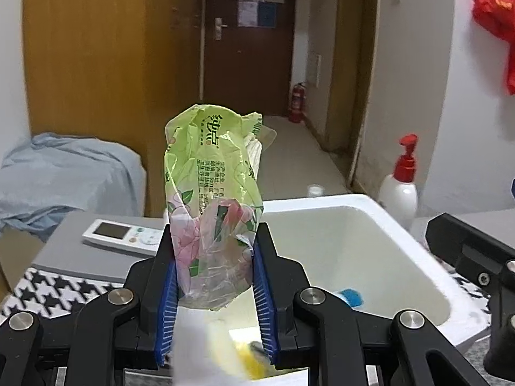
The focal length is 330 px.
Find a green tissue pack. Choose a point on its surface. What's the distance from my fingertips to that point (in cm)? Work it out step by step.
Where the fingertips would meet: pixel (214, 234), depth: about 13.1 cm
Green tissue pack: pixel (213, 198), depth: about 10.9 cm
Ahead = object depth - fingertip depth = 10.9 - 13.1 = -2.2 cm
Right of the fingertips: about 0.0 cm
Down from the fingertips: about -1.8 cm
Straight-line distance = sqrt(ahead^2 + right^2 + down^2) = sqrt((-2.2)^2 + 0.0^2 + (-1.8)^2) = 2.8 cm
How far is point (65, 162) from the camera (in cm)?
122.0
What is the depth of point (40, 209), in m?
0.95
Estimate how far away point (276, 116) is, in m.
3.86
